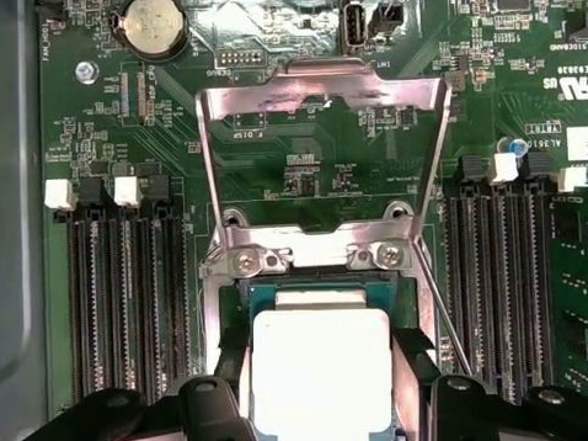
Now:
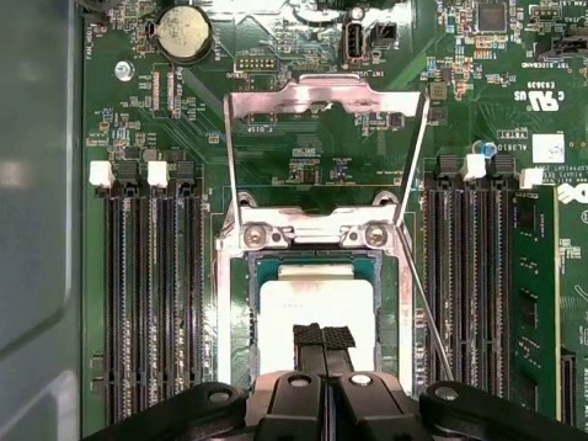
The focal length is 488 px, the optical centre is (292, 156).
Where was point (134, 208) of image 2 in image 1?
[103, 233]
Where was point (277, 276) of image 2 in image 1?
[274, 305]
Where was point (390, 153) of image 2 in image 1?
[402, 156]
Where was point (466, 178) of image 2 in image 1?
[494, 181]
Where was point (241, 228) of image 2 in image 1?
[230, 252]
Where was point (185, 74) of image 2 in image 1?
[158, 73]
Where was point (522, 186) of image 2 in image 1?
[561, 189]
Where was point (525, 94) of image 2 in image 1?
[556, 81]
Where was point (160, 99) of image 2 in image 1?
[130, 103]
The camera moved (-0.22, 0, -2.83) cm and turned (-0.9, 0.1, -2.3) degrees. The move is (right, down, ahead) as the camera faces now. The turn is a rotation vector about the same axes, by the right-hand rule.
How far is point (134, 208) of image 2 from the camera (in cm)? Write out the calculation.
Match in image 1: (103, 233)
Lens distortion: small
Corrected for the turn = (103, 233) rotated by (0.9, -0.1, 2.3) degrees = (100, 218)
Disparity in x = 100 - 134 = -34 px
Pixels from centre = 100 - 292 = -192 px
Depth = (focal length * move right - pixels from centre * move ahead) / disparity = (488 * (-0.22) - (-192) * (-2.83)) / (-34) = (-107.36 - 543.36) / (-34) = -650.72 / (-34) = 19.1 cm
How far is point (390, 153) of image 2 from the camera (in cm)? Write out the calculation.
Match in image 1: (402, 156)
Lens distortion: small
Corrected for the turn = (402, 156) rotated by (0.9, -0.1, 2.3) degrees = (401, 153)
Disparity in x = 401 - 390 = 11 px
Pixels from centre = 401 - 292 = 109 px
Depth = (focal length * move right - pixels from centre * move ahead) / disparity = (488 * (-0.22) - 109 * (-2.83)) / 11 = (-107.36 - (-308.47)) / 11 = 201.11 / 11 = 18.3 cm
